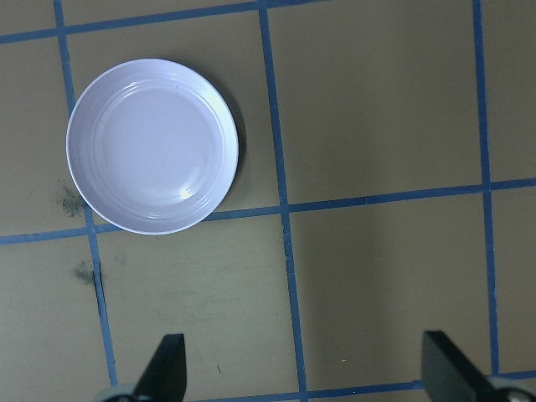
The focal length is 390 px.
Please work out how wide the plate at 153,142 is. 19.8 centimeters
